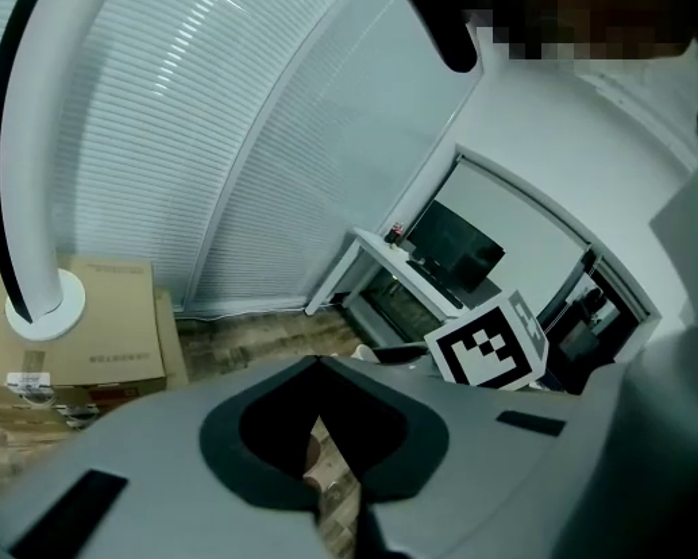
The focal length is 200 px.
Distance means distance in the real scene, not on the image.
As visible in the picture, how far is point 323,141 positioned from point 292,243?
54.3 cm

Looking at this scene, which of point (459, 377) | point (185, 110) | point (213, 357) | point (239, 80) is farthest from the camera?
point (213, 357)

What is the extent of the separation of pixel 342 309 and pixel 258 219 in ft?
4.220

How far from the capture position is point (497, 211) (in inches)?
56.68

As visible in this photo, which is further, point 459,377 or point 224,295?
point 224,295

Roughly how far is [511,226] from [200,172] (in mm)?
1996

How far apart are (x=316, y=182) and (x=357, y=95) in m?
0.430

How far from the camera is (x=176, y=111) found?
32.8cm

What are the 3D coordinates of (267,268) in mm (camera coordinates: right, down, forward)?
(-444, -58, 1061)

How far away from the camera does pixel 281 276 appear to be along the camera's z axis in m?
1.182

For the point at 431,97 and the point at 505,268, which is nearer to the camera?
the point at 431,97

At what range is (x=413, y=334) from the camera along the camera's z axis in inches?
91.11

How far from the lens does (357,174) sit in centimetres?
99.3

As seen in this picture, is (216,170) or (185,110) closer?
(185,110)

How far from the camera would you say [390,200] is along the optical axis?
1.364m

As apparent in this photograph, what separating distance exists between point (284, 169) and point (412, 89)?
0.819 metres

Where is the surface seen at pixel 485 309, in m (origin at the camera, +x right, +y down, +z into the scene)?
(0.099, 0.024, 0.138)

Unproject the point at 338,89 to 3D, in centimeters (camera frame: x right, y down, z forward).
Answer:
(-2.1, -72.7, 59.1)

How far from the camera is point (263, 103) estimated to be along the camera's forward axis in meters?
0.471

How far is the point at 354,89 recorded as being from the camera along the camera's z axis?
2.064 feet

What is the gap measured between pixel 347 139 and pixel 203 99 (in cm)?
61.6

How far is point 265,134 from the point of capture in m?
0.560

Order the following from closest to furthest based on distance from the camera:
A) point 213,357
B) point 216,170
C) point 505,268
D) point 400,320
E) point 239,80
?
point 239,80 → point 216,170 → point 213,357 → point 505,268 → point 400,320
